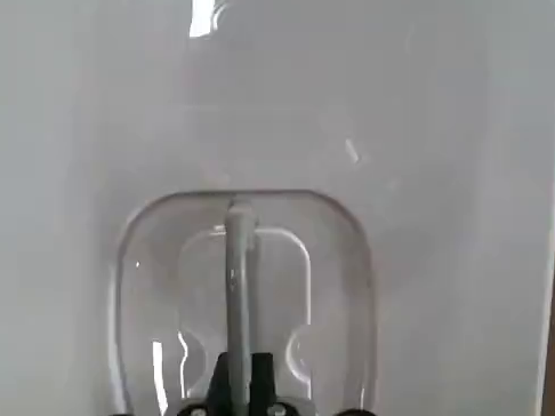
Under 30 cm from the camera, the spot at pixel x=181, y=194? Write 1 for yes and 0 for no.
1

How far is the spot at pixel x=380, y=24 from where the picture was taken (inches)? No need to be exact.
roughly 6 in

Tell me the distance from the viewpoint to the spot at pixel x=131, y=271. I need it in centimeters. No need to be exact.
roughly 15 cm

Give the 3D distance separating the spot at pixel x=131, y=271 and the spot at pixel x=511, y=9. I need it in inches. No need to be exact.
roughly 6 in

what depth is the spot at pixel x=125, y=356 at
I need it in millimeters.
roughly 156 mm

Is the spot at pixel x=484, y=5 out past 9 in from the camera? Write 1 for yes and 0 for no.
0

